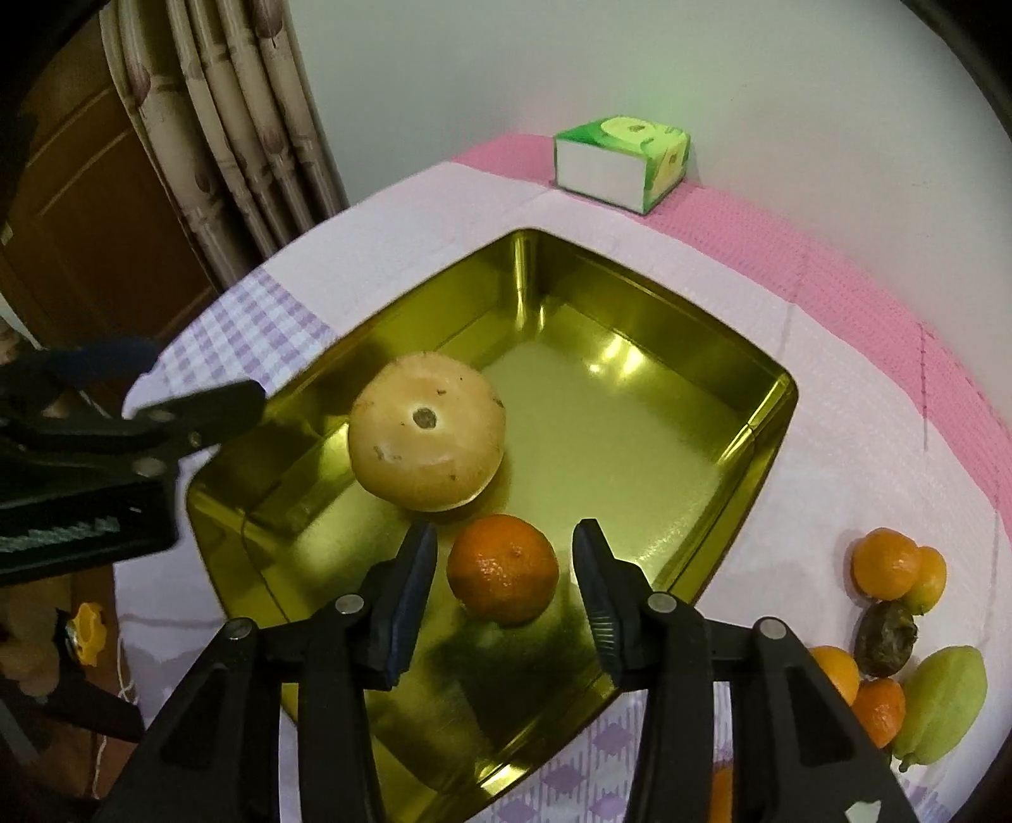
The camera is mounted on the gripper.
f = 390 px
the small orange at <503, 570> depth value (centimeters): 12.6
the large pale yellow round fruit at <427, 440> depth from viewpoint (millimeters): 143
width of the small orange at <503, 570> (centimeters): 4.0
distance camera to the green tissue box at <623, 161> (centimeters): 26.3
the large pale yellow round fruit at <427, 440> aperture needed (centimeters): 6.3
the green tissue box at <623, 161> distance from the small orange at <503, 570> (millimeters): 324
